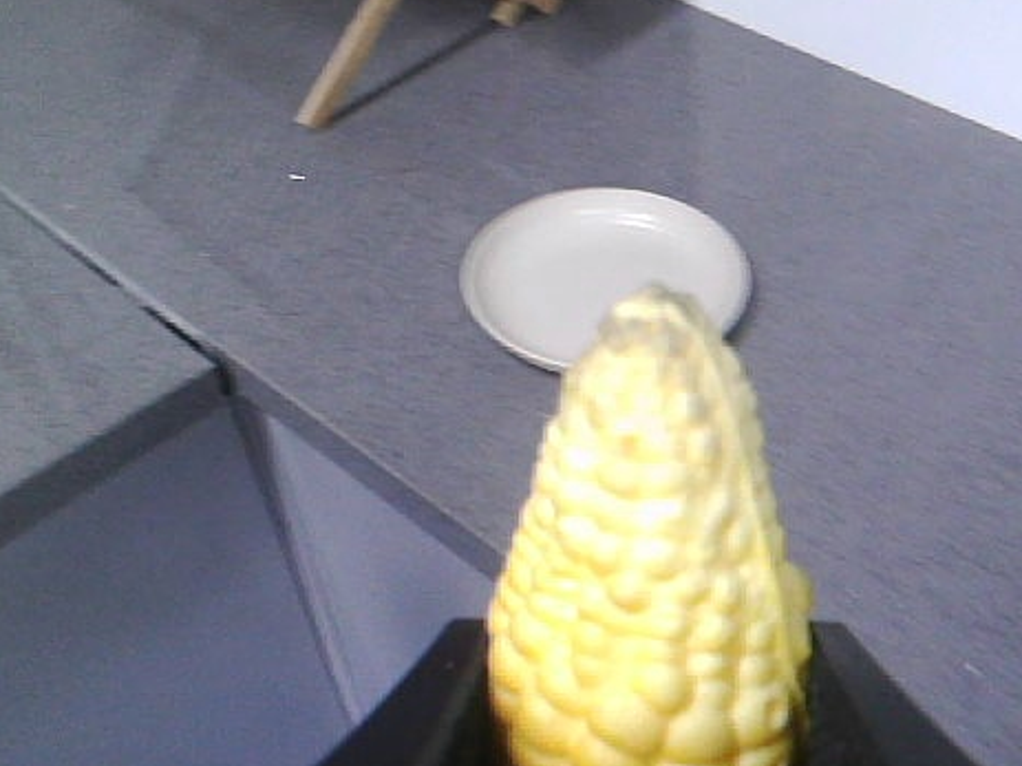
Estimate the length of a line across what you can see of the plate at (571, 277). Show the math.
Actual size ≈ 20.6 cm
Edge pixels: (464, 302), (735, 241)
Size in pixels = sqrt((735 - 464)^2 + (302 - 241)^2) = 278 px
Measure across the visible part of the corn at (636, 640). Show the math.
Actual size ≈ 3.1 cm
Edge pixels: (490, 640), (806, 642)
Size in pixels = sqrt((806 - 490)^2 + (642 - 640)^2) = 316 px
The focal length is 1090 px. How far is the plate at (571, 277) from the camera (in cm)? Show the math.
Distance = focal length * actual size / size in pixels = 1090 * 20.6 / 278 = 80.8 cm
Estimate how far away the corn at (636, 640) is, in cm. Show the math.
Distance = focal length * actual size / size in pixels = 1090 * 3.1 / 316 = 10.7 cm
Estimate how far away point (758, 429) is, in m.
0.112
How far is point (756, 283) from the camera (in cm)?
82.1
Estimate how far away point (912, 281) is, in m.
0.824
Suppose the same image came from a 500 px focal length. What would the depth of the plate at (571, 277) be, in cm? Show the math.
Distance = focal length * actual size / size in pixels = 500 * 20.6 / 278 = 37.1 cm
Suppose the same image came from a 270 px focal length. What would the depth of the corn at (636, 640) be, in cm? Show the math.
Distance = focal length * actual size / size in pixels = 270 * 3.1 / 316 = 2.6 cm
